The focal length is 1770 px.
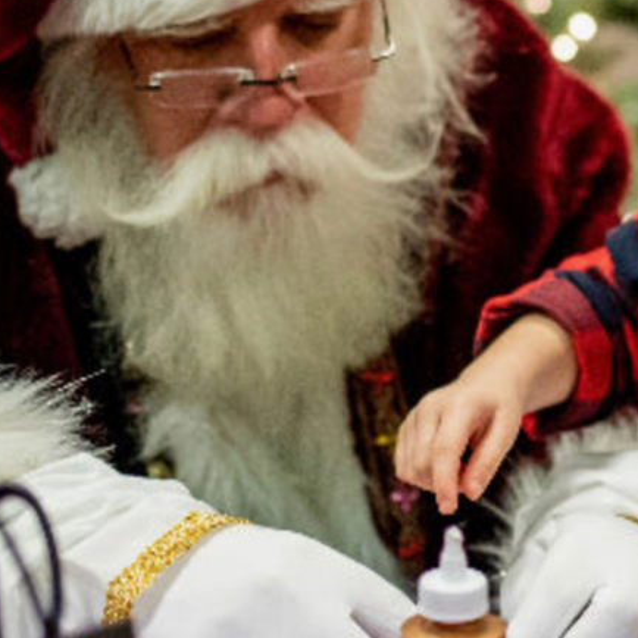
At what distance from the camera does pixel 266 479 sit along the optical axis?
1.69 m

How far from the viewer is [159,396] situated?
1693mm

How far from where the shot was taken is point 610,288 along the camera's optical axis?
139cm

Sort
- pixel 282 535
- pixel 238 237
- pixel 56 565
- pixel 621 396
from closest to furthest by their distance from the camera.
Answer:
1. pixel 56 565
2. pixel 282 535
3. pixel 621 396
4. pixel 238 237

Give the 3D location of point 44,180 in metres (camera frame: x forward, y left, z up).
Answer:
(1.60, 0.24, 0.12)

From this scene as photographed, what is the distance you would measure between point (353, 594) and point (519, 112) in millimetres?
769

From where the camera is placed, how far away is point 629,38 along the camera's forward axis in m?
4.05

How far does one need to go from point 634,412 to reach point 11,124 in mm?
604

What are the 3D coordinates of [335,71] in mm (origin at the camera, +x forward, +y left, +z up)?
(1599, -15, 224)

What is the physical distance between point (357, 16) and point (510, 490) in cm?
46

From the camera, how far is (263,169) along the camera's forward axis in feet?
5.19

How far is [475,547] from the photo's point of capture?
66.4 inches

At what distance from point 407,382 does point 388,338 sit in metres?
0.05

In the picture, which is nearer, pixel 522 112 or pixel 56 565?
pixel 56 565

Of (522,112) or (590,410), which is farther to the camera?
(522,112)

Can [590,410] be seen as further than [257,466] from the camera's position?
No

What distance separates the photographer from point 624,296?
1390mm

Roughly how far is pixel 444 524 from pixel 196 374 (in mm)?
282

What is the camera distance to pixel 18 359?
1.61 meters

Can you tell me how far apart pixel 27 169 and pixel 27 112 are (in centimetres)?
5

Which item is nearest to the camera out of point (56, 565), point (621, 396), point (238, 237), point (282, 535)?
point (56, 565)

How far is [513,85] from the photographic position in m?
1.80

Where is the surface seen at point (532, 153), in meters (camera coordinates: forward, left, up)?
(1.75, -0.21, 0.16)
